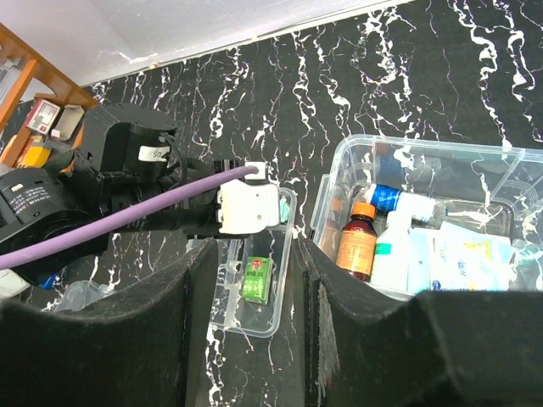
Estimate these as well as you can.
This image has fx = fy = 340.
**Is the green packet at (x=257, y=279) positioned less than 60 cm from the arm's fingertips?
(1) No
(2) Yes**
(2)

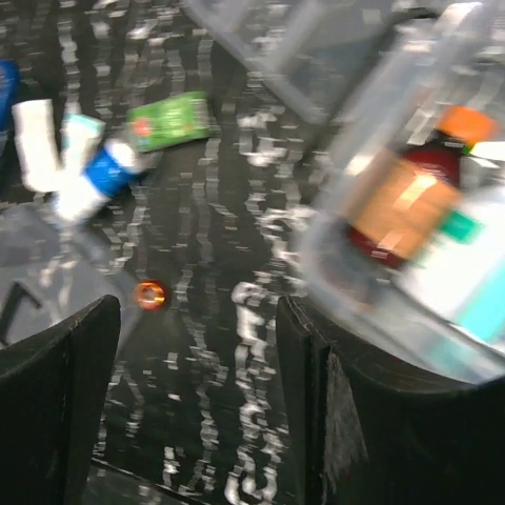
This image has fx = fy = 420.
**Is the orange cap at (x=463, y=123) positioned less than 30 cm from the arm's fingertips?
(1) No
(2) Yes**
(2)

